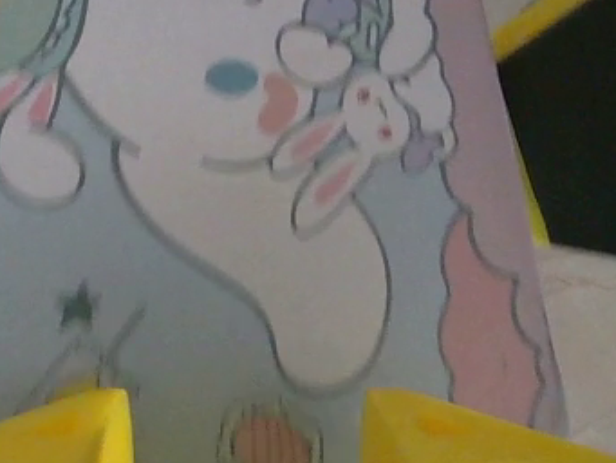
How much distance separates the camera from the spot at (443, 22)? [m] -> Approx. 0.124 m
How much distance separates the camera from the spot at (373, 268)? [m] -> Approx. 0.110 m
How much distance separates the camera from the spot at (315, 445)? [m] -> Approx. 0.103 m
How much distance separates the camera from the spot at (515, 71)? [m] -> Approx. 0.127 m
How much distance separates the camera from the spot at (571, 462)? [m] -> Approx. 0.076 m
How much distance separates the camera from the spot at (248, 342)? [m] -> Approx. 0.102 m
Compute the depth of the spot at (96, 152) in camera coordinates. [m] -> Approx. 0.095 m
How much distance lies between the spot at (315, 445) and the spot at (571, 462), point to point? [m] -> Approx. 0.038 m
